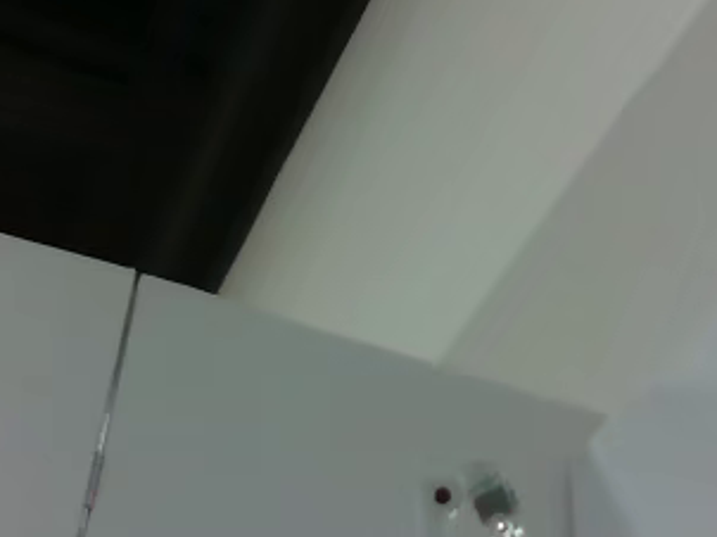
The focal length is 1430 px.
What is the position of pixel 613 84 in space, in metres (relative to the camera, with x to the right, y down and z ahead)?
(0.239, -0.172, 1.375)

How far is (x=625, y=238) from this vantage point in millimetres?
1242

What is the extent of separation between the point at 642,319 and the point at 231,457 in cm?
37.5

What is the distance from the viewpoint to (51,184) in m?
3.923

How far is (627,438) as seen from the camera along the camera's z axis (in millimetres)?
1048

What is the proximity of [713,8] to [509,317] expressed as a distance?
349 millimetres

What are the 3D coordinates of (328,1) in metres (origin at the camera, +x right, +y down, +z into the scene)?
(-0.068, -0.601, 3.276)

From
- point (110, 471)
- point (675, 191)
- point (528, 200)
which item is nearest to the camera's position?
point (110, 471)

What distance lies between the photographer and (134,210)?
395.1 cm

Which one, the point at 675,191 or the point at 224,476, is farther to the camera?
the point at 675,191

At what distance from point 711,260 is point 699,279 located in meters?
0.017

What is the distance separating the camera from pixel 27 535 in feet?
2.947

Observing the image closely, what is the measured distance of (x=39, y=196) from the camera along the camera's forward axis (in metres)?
3.975

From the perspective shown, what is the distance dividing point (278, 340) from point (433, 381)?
121 millimetres

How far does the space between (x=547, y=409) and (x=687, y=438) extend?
0.475ft

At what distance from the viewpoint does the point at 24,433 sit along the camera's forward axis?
939mm

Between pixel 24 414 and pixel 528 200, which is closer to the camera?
pixel 24 414

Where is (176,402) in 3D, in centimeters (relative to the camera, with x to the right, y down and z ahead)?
(-12.6, 9.3, 99.0)

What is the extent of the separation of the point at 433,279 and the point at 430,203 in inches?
5.21

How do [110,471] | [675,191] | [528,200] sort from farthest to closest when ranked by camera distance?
[528,200], [675,191], [110,471]

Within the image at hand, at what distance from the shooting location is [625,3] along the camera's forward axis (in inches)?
55.66

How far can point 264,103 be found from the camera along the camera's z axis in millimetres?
3580
